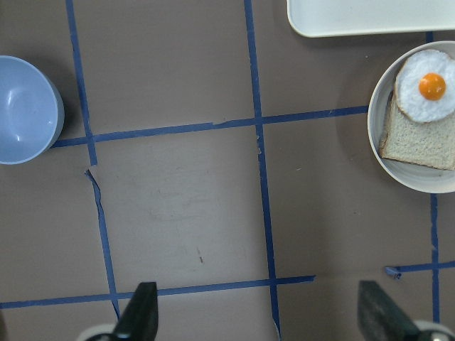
**In image terms, is the plate at pixel 419,181 left of the end effector? True or false?**
False

**What forward advance puts the fingertips level with the plate at pixel 419,181?**
30.0 centimetres

**on the wrist cam picture how far up or down is the plate at pixel 419,181 from where the fingers aim**
1.0 centimetres up

